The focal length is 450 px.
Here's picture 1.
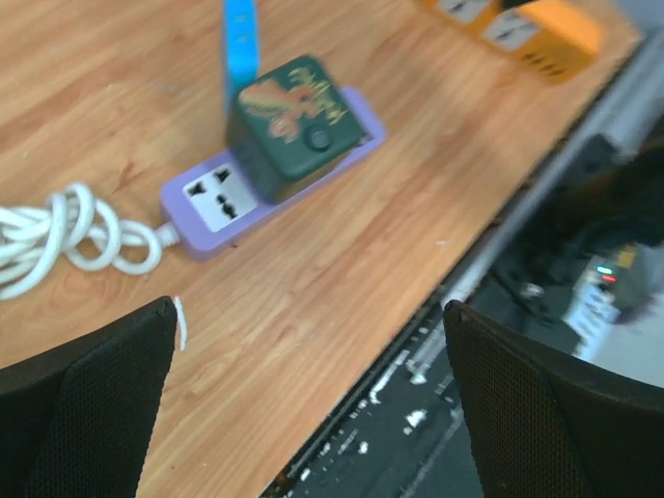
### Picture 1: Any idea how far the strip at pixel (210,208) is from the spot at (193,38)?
0.145 m

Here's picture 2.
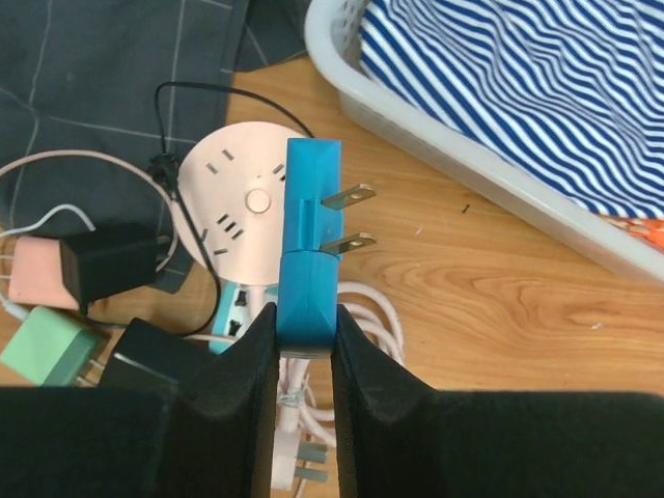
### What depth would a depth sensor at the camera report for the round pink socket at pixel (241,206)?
0.265 m

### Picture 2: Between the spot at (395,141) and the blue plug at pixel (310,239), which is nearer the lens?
The blue plug at pixel (310,239)

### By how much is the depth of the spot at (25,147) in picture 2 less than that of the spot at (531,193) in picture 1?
0.138 m

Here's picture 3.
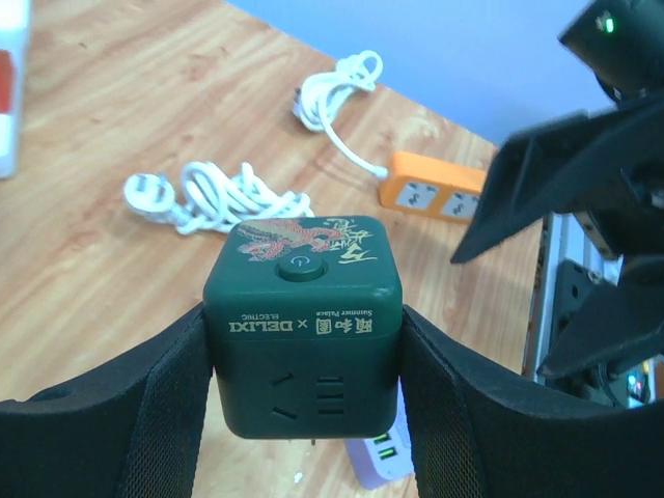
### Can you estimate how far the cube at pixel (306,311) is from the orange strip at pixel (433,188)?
0.342 m

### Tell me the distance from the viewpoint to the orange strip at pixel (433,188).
0.437 m

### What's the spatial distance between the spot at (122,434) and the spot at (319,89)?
0.442 m

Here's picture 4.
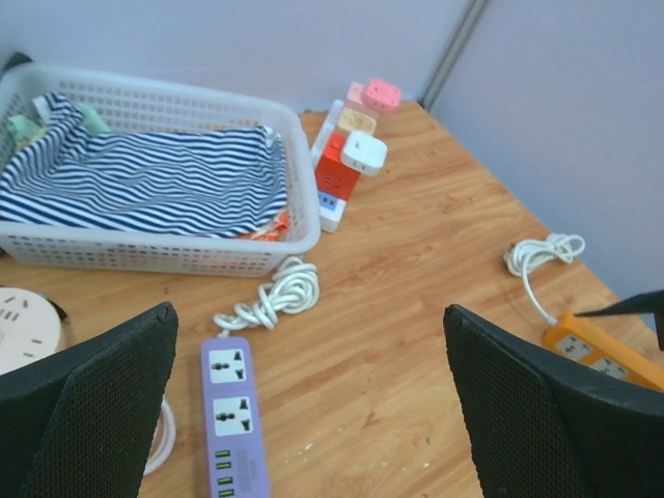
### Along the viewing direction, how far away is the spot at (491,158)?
0.920 m

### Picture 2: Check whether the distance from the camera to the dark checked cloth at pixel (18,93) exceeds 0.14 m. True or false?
True

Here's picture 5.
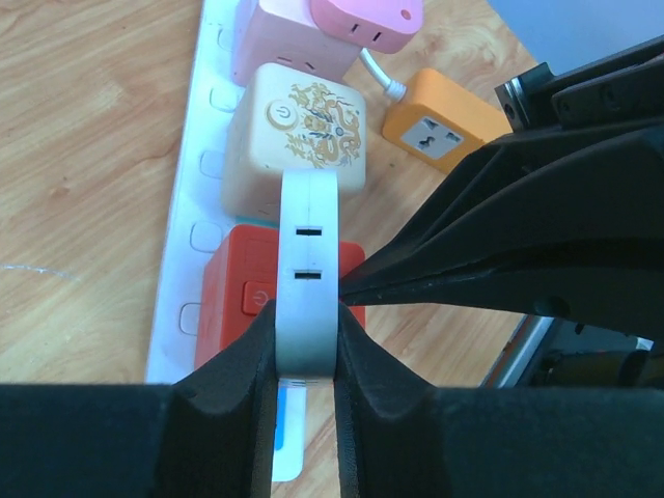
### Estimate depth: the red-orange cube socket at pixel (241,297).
0.170 m

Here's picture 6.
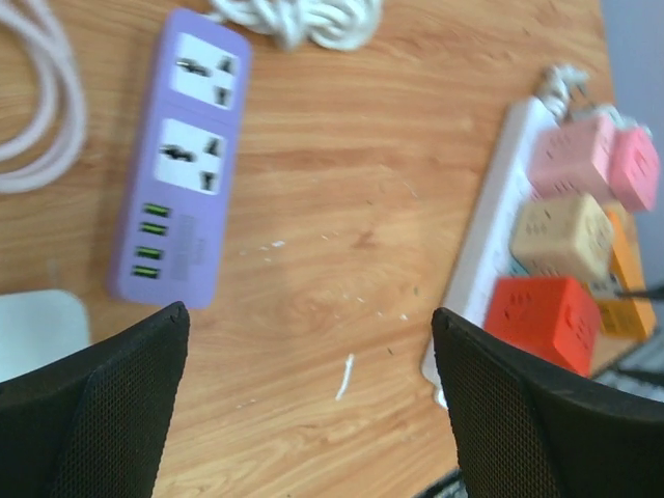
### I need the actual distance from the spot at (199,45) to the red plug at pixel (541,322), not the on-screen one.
0.293 m

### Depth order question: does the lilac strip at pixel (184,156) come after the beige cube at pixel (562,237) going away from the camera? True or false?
False

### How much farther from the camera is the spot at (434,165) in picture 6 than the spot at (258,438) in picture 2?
0.331 m

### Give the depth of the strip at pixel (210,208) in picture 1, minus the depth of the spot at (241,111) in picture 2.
-0.061 m

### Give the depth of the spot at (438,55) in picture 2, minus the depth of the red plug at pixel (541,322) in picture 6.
-0.044 m

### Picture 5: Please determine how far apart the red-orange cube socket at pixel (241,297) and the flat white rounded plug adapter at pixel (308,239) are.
0.059 m

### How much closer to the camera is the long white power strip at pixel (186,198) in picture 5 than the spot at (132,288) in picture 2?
0.040 m

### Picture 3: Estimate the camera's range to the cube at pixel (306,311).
0.119 m

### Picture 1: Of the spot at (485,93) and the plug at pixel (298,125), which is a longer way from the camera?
The spot at (485,93)

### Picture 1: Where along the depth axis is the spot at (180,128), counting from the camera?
0.307 m

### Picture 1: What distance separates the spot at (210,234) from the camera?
0.266 m

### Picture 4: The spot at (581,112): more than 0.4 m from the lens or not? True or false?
True

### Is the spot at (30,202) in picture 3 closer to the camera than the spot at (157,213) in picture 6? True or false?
False

